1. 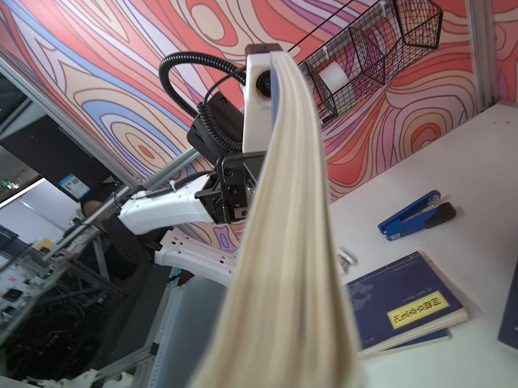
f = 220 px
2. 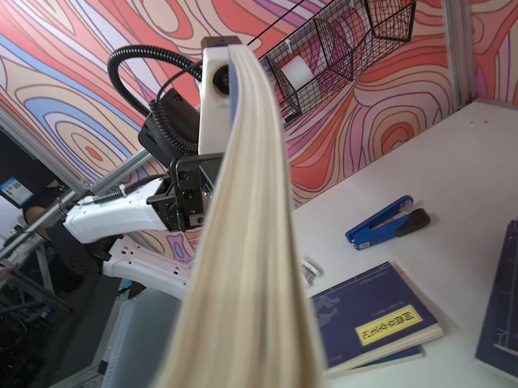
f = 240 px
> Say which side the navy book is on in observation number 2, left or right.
Right.
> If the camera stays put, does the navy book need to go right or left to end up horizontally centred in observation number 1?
Left.
